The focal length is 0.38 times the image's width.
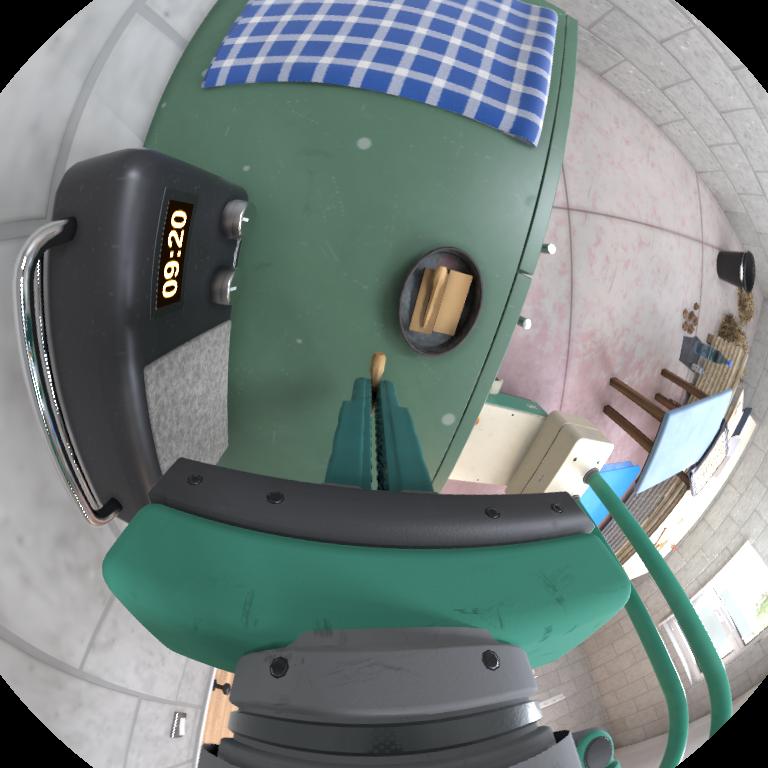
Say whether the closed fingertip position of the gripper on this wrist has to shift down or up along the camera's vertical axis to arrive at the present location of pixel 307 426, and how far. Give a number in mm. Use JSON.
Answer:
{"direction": "down", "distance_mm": 36}

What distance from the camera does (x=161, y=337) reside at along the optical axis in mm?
123

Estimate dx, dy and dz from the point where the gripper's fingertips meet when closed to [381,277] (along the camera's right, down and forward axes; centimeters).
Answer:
(0.6, -9.6, 2.3)

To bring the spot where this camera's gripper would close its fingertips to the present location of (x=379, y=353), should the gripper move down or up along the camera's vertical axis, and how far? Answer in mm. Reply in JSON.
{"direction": "up", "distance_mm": 28}

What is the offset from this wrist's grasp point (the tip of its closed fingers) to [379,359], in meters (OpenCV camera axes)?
(0.005, -0.023, -0.022)

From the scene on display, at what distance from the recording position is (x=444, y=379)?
27.1cm

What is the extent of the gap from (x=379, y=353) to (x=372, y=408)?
44 millimetres

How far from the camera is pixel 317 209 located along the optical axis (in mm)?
204

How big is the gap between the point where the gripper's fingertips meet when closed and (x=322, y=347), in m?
0.077

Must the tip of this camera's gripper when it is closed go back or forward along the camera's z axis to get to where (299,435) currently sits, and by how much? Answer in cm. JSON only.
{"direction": "forward", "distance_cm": 8.4}

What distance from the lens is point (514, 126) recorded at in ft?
0.539

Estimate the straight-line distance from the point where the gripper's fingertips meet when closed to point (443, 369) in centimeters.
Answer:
8.9

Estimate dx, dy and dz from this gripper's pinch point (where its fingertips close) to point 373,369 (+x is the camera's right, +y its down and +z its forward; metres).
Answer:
(0.001, -0.017, -0.018)

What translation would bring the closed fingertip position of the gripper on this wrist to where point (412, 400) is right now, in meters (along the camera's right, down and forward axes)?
(0.036, 0.008, 0.071)

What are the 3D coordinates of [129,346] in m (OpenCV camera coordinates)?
(-0.121, -0.018, 0.100)

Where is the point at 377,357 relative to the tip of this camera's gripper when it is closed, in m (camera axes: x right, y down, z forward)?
(0.004, -0.025, -0.022)

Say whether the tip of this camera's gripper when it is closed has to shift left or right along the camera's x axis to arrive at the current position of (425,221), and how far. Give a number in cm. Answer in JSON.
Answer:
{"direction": "right", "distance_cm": 4.2}

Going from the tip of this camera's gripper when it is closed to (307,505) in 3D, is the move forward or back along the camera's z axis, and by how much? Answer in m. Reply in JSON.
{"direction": "back", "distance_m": 0.142}
